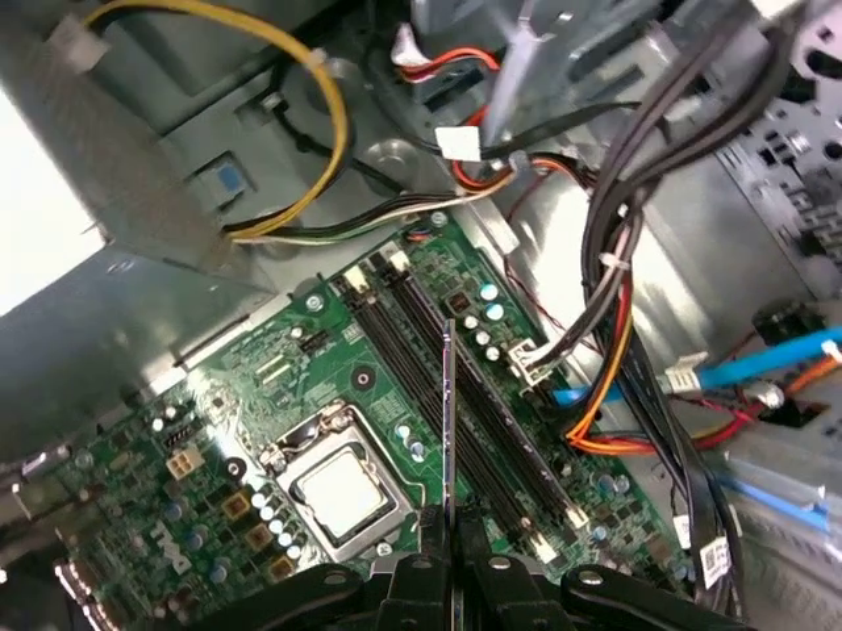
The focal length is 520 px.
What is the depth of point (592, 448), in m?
0.221
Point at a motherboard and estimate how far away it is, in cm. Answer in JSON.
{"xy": [287, 459], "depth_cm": 24.5}
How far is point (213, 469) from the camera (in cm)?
24.8
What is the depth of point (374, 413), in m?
0.251
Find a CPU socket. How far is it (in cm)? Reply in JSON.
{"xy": [337, 480], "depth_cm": 24.4}
